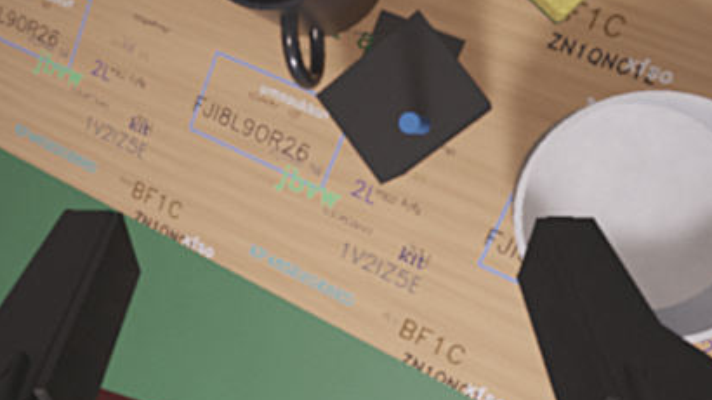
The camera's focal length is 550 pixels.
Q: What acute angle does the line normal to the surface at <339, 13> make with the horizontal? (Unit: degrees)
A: 0°
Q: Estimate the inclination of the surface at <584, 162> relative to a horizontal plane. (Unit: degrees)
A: 0°
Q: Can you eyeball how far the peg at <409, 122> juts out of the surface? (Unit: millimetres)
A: 40 mm
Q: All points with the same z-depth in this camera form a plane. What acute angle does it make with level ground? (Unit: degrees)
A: 15°
